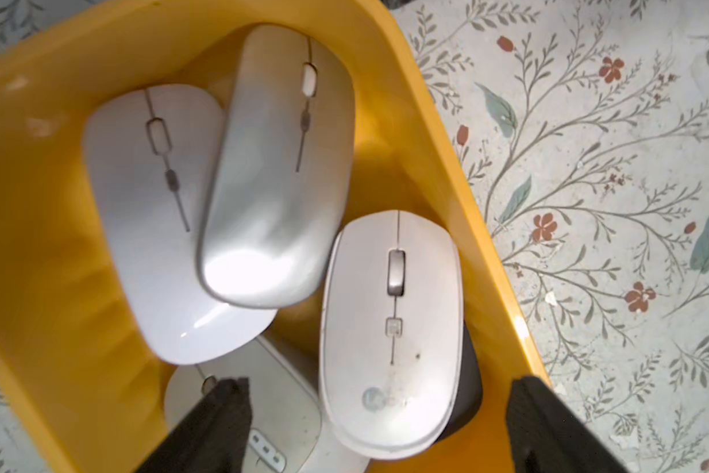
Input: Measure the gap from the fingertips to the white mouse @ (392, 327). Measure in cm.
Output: 5.7cm.
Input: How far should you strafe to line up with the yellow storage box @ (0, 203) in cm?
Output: 13.5cm to the left.
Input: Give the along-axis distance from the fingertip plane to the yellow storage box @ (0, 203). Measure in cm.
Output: 5.9cm.
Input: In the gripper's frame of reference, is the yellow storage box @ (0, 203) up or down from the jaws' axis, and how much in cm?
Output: 1.7cm up.
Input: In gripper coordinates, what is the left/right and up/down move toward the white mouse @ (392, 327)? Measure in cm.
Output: 0.8cm to the right / 2.9cm down.
